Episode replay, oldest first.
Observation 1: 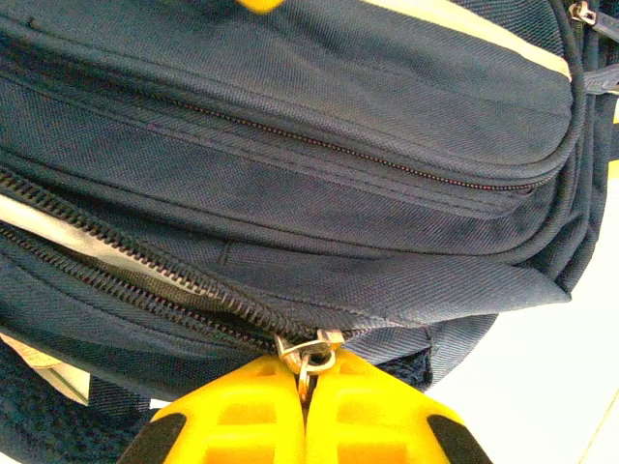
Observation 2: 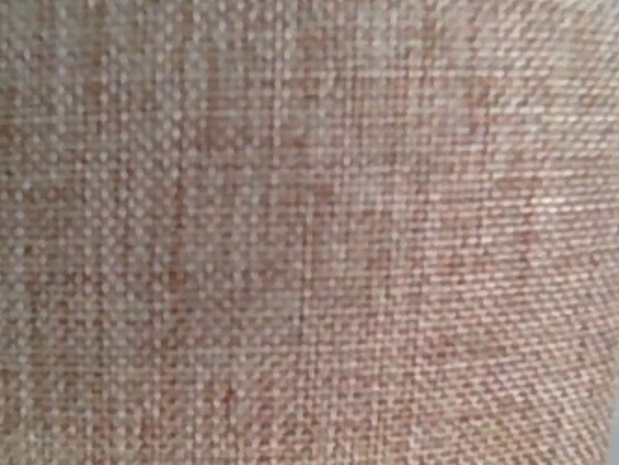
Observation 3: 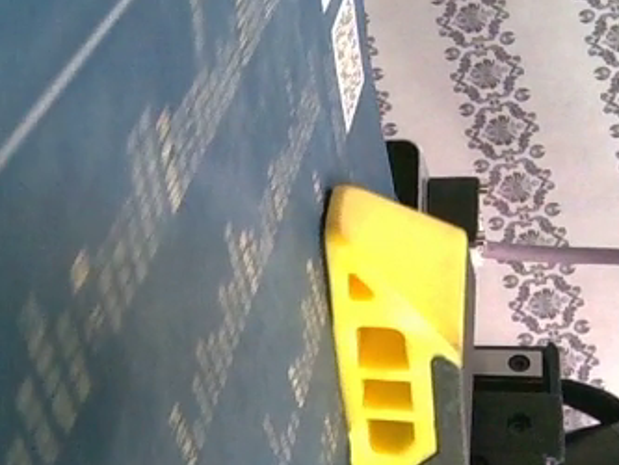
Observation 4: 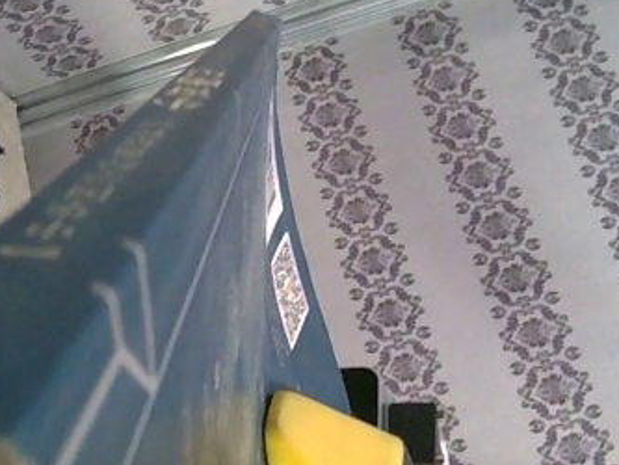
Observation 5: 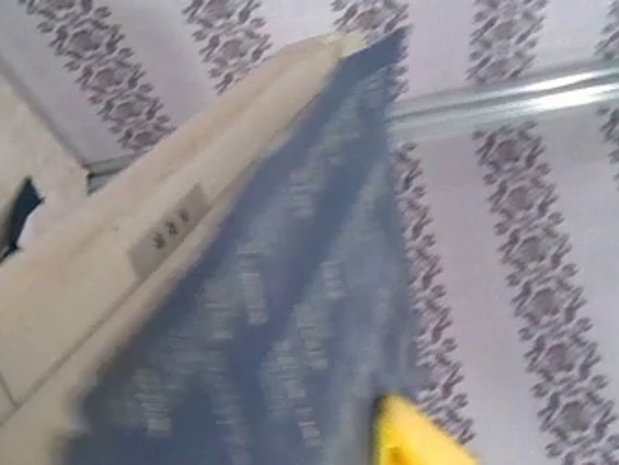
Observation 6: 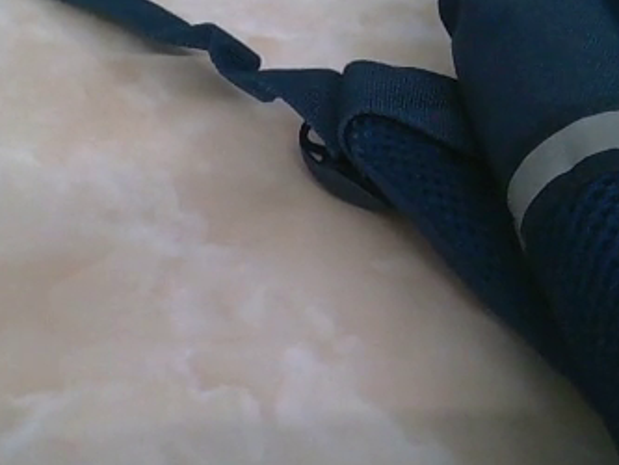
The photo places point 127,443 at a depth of 6 inches.
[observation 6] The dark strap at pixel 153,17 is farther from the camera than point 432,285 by 2 inches.
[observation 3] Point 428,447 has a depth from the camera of 6 inches.
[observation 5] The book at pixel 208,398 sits 5 inches from the camera.
